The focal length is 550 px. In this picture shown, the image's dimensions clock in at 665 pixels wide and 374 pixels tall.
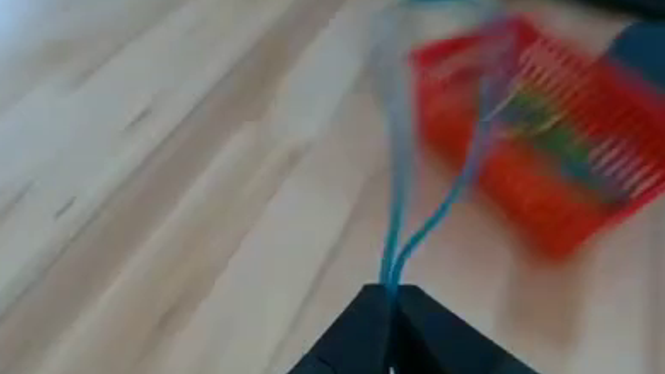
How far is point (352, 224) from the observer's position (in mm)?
304

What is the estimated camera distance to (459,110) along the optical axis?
327 mm

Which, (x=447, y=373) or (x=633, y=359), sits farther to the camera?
(x=633, y=359)

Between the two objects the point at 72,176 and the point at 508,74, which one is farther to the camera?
the point at 508,74

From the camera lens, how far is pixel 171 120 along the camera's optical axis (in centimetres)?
34.5

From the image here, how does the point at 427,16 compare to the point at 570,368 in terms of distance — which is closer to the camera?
the point at 570,368

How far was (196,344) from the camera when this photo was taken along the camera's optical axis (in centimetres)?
24.7

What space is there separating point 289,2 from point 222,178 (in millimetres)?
201

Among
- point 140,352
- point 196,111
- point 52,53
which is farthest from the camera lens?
point 52,53

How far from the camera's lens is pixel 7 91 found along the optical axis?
346 mm

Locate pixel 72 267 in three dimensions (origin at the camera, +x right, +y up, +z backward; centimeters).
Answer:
(-12.5, -3.9, -26.7)

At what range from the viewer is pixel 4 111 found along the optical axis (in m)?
0.333

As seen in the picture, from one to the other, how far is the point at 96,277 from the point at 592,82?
31.2 cm

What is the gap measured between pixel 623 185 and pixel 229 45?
0.920ft

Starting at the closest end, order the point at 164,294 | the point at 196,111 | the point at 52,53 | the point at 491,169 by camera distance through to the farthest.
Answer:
the point at 164,294 → the point at 491,169 → the point at 196,111 → the point at 52,53

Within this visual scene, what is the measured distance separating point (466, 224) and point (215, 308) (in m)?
0.146

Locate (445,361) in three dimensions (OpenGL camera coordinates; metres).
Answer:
(0.015, -0.023, -0.073)

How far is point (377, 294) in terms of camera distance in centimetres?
10.2

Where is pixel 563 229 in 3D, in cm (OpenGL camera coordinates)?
(12.3, -2.3, -29.0)

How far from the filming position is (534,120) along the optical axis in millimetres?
361

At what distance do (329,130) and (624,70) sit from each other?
0.221 meters

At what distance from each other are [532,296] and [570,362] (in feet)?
0.126

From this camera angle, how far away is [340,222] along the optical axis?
0.304 metres
